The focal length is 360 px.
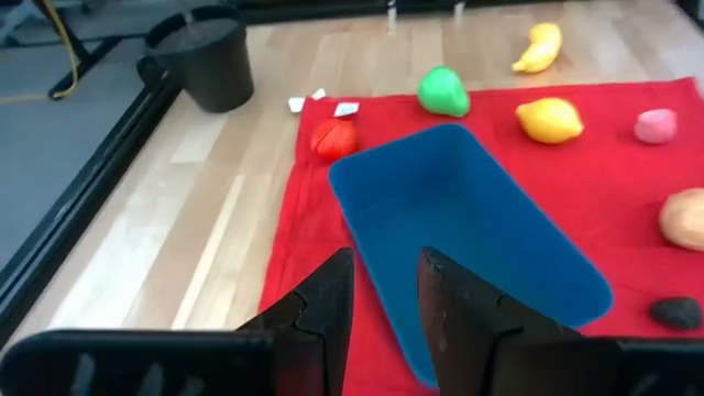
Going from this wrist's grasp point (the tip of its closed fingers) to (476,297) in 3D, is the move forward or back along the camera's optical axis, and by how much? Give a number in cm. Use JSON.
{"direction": "back", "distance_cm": 3.9}

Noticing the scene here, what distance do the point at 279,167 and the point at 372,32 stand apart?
0.30 meters

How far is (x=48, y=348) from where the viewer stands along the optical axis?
3.5 cm

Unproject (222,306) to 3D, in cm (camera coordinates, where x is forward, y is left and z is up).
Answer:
(29.4, 10.9, -8.7)

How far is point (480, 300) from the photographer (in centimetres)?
6.9

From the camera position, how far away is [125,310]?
0.30 m

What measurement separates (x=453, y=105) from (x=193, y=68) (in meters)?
0.30

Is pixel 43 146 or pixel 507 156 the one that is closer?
pixel 507 156

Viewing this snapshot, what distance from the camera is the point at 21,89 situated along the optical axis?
2.41 m

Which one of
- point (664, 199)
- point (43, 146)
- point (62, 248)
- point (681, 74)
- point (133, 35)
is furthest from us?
point (133, 35)

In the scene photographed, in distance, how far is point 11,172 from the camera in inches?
71.73

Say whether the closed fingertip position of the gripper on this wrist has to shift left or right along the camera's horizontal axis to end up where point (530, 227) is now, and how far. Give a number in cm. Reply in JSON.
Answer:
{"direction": "right", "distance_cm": 11.6}

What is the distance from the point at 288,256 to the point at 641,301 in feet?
0.89

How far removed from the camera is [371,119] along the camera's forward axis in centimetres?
42.2

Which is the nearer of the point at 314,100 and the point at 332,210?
the point at 332,210

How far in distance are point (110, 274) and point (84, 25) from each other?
373.0 cm

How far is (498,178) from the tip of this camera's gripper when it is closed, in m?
0.20

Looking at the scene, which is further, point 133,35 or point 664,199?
point 133,35

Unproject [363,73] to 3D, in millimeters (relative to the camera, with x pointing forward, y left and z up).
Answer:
(489, -12, 176)

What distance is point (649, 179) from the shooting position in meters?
0.32

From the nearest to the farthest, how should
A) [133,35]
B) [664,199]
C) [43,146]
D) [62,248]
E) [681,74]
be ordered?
[664,199]
[62,248]
[681,74]
[43,146]
[133,35]

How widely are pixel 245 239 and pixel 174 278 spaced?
0.07m

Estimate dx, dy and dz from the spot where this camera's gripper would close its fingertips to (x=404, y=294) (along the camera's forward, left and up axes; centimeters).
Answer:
(17.0, -2.9, -5.4)

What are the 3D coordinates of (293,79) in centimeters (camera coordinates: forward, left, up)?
(50.2, 8.7, 17.2)

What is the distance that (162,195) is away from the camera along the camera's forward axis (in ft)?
1.27

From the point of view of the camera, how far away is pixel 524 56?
0.44m

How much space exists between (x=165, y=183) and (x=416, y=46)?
15.07 inches
